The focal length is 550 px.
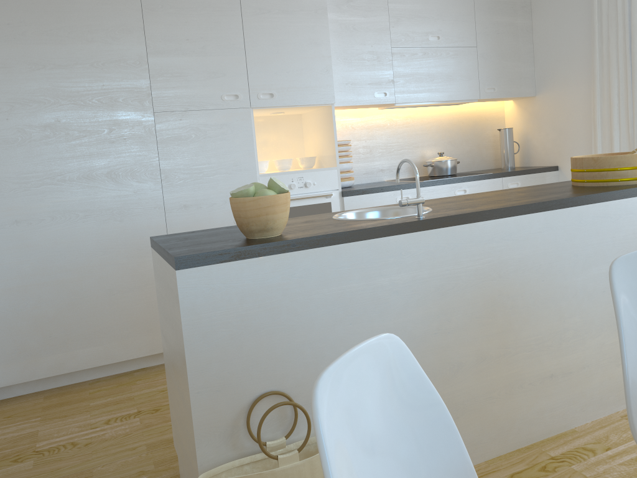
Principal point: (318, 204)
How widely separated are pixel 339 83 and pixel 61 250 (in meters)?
2.15

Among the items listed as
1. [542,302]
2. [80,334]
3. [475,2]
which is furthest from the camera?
[475,2]

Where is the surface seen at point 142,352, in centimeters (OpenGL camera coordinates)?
(-106, -89, -331)

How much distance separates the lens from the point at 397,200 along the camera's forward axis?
397cm

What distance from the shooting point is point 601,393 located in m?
2.32

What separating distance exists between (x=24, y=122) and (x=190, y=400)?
83.3 inches

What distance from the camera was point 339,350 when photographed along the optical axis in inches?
71.6

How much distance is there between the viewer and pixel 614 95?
394 cm

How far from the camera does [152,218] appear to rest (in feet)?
10.8

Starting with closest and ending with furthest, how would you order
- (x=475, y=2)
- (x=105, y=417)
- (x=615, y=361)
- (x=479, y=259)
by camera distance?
(x=479, y=259), (x=615, y=361), (x=105, y=417), (x=475, y=2)

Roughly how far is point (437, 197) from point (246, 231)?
2565 millimetres

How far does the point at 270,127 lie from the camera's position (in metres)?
4.18

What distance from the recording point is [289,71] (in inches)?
142

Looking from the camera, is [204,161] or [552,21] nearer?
[204,161]

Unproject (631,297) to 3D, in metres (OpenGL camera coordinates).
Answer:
(0.75, -0.23, -1.33)

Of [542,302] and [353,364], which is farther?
[542,302]

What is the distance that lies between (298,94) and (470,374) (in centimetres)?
221

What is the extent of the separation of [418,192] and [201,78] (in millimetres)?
1911

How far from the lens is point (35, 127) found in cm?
303

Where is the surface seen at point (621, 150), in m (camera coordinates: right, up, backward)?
(2.17, 0.39, -3.94)

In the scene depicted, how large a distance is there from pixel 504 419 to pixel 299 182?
203 cm

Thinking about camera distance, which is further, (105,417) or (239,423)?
(105,417)

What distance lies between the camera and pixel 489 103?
5.00m
